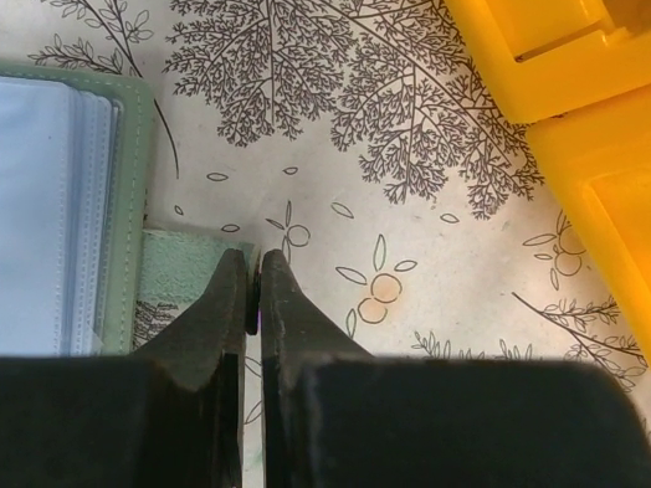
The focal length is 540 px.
**Question:** Relative to the hand, does the yellow bin seen at (626, 52) fall on the left or right?
**Answer:** Right, as far as I can tell.

**Question:** In the direction the fingers point, how far is the yellow bin seen at (626, 52) ahead of the jaws?
**Answer:** That'd be 0.010 m.

